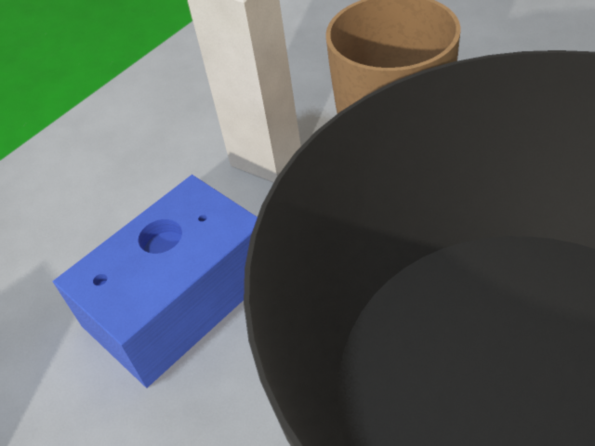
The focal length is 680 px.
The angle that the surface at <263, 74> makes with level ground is 90 deg.
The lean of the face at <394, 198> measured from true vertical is 17 deg.
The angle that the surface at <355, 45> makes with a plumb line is 2 deg.
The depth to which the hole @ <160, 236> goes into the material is 0.010 meters.
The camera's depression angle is 48 deg.
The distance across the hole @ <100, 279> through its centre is 0.007 meters.
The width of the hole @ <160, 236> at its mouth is 0.021 meters.
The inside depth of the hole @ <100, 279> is 0.005 meters.
